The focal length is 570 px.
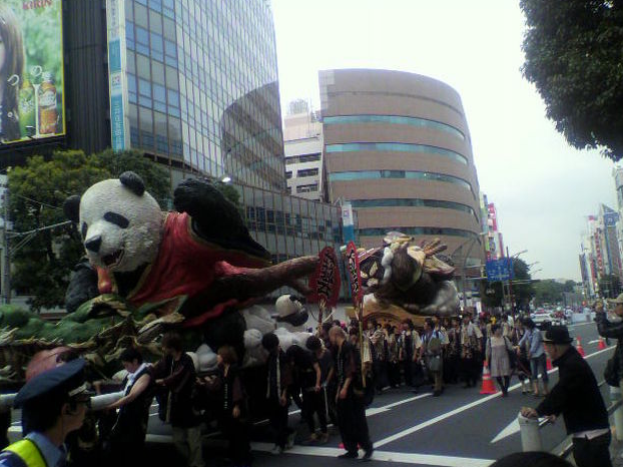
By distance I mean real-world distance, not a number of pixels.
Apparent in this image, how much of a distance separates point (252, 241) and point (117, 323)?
2.21 meters

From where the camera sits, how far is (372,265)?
1905cm

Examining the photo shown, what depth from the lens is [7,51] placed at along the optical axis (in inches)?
1217

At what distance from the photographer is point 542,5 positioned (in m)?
11.9

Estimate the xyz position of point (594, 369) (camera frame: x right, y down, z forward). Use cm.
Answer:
(721, 346, 1459)

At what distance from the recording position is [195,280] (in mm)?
7723

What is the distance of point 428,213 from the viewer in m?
58.9

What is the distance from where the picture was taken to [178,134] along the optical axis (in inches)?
1315

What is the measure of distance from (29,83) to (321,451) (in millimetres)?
29867

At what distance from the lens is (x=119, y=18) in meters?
31.3

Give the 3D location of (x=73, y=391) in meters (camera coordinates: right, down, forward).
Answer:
(-1.02, 0.68, 2.45)

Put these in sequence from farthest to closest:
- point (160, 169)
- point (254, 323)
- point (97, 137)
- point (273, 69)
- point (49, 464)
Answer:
1. point (273, 69)
2. point (97, 137)
3. point (160, 169)
4. point (254, 323)
5. point (49, 464)

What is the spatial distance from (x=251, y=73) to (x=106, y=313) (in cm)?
4455

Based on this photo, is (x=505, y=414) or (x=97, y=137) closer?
(x=505, y=414)

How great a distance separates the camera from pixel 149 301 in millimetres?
7671

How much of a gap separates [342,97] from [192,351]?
177 feet

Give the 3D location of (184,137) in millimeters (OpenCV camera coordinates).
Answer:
(-7515, -5672, 33934)

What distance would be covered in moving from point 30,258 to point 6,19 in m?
18.0

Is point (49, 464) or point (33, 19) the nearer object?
point (49, 464)

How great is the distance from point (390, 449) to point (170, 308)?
134 inches

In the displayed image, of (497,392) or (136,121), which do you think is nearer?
(497,392)

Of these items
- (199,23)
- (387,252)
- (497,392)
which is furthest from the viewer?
(199,23)

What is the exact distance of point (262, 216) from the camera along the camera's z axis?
119 feet
